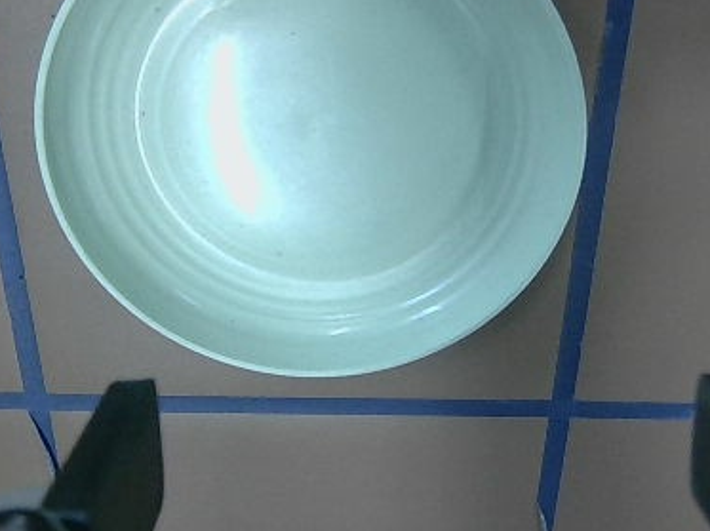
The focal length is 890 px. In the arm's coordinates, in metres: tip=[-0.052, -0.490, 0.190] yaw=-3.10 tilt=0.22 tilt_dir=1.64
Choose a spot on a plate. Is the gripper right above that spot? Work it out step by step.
Plate: at (311, 117)
Going straight down, the gripper lands at: (399, 78)
Offset right in the image: about -0.033 m
Offset up in the image: about -0.015 m
Image right, in the arm's axes = (cos(yaw), sin(yaw)) = (cos(-3.10), sin(-3.10)) = (-0.999, -0.042)
Image up, in the arm's axes = (-sin(yaw), cos(yaw)) = (0.042, -0.999)
Move = offset right * image right + offset up * image up = -0.033 * (-0.999, -0.042) + (-0.015) * (0.042, -0.999) = (0.032, 0.016) m
Goal = tip + move = (-0.052, -0.490) + (0.032, 0.016) = (-0.020, -0.474) m
Distance to move = sqrt(0.032^2 + 0.016^2) = 0.036 m
Lined up (within 0.02 m)? 0.036 >= 0.02, so no
